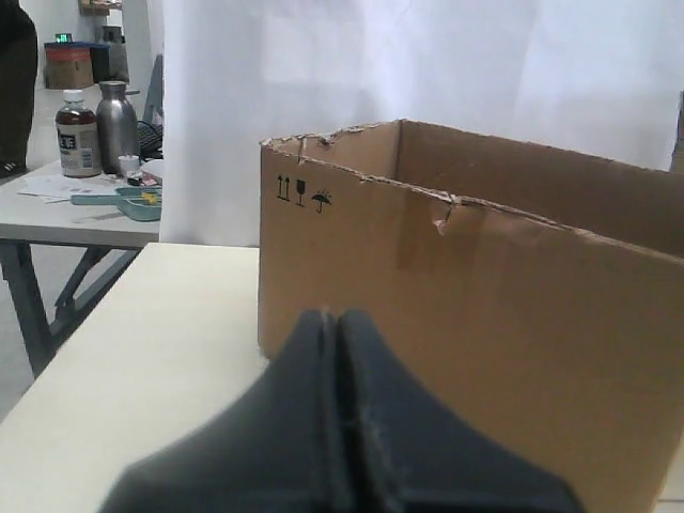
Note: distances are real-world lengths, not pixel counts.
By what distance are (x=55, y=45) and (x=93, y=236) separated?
5.060m

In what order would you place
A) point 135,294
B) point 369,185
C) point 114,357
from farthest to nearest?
point 135,294
point 114,357
point 369,185

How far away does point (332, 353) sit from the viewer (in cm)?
10.1

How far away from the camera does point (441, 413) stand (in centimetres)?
7.7

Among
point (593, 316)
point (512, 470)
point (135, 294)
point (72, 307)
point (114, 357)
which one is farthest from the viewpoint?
point (72, 307)

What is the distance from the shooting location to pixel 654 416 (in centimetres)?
28.0

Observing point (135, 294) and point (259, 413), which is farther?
point (135, 294)

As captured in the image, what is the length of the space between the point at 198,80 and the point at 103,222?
30.6cm

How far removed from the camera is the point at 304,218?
1.324 ft

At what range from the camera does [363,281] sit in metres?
0.379

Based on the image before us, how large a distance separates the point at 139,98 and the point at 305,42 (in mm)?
3272

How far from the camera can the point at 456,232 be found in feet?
1.044

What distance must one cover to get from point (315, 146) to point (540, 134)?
34.1cm

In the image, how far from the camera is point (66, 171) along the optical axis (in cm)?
100.3

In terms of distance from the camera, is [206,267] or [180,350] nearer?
[180,350]

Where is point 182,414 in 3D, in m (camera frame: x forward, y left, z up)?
(0.416, 0.124, -0.142)

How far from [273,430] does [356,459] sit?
0.014m

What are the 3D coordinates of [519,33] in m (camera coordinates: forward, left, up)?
(0.622, -0.211, 0.234)

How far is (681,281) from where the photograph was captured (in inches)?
10.03

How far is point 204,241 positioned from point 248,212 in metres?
0.077

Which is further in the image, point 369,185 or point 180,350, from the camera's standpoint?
point 180,350

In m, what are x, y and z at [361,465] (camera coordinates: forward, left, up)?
(0.069, -0.003, -0.030)

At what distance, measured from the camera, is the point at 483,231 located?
30.7 cm
